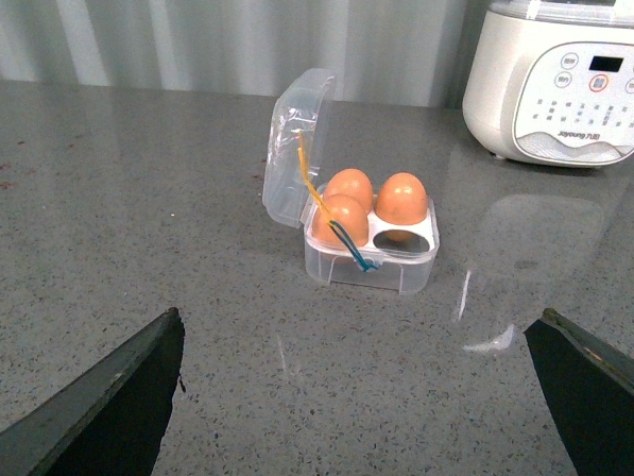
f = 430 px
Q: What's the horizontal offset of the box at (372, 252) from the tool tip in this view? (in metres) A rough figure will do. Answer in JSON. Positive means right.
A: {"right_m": 0.03}
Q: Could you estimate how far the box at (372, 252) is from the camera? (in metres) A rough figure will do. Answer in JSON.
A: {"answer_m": 0.29}
